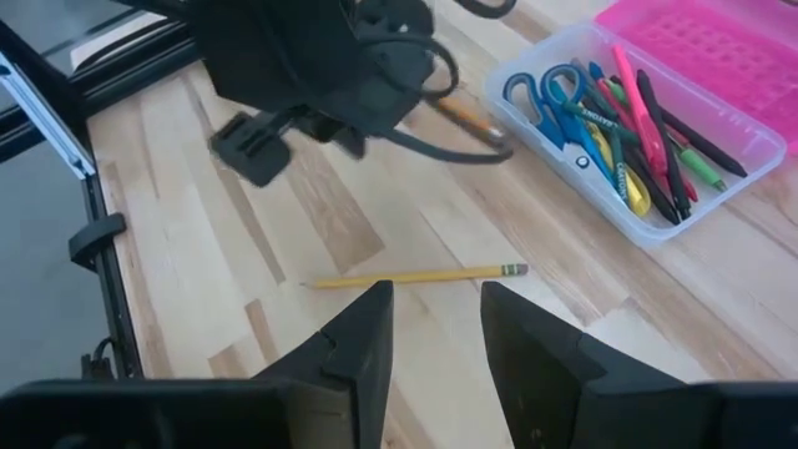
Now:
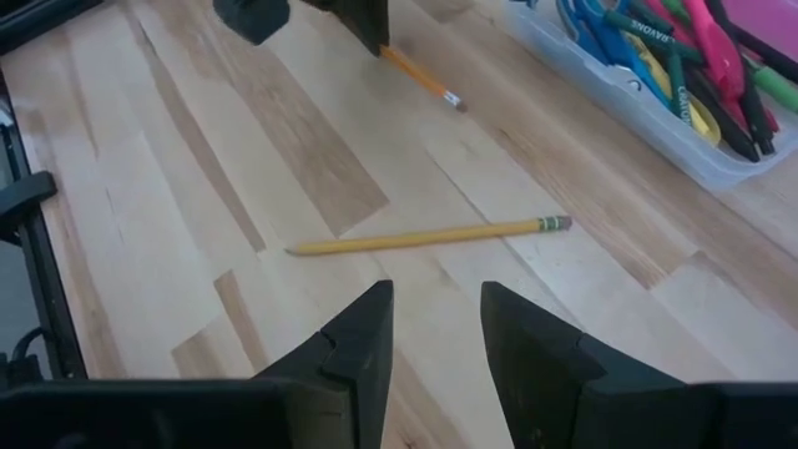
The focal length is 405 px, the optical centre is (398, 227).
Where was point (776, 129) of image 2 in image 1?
[695, 198]
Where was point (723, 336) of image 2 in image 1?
hidden
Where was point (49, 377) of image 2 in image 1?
[116, 375]
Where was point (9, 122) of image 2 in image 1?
[92, 172]
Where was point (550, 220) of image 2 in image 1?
[510, 266]
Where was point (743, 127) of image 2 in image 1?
[669, 197]
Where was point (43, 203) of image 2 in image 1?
[115, 238]
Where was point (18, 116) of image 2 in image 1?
[99, 167]
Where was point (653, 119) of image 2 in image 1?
[593, 189]
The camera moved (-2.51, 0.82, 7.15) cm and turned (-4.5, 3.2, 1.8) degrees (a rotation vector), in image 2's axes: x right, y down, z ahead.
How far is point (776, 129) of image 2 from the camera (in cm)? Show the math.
Same point in image 1: (695, 198)
Lens distortion: small
With the camera's turn undone = (695, 198) rotated by (4.5, -3.2, -1.8) degrees = (663, 159)
Shift in x = 663 - 776 = -113 px
Pixels from centre = 663 - 398 = 265 px
Depth = (focal length * move right - pixels from centre * move ahead) / shift = (405 * (-2.51) - 265 * 7.15) / (-113) = (-1016.55 - 1894.75) / (-113) = -2911.3 / (-113) = 25.8 cm
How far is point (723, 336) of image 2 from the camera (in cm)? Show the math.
Same point in image 1: hidden, so can't triangulate
Depth by eye ≈ 22.3 cm
